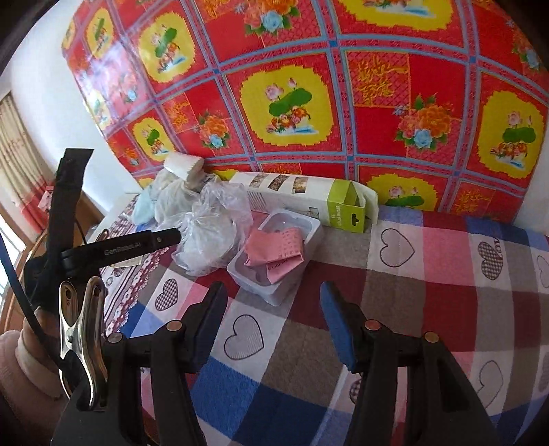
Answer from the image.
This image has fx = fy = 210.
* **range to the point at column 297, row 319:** 20.9 centimeters
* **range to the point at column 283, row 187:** 27.4 centimeters
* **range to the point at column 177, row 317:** 24.7 centimeters
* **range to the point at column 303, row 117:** 22.9 centimeters
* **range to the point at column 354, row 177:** 26.7 centimeters
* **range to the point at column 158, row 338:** 6.6 centimeters
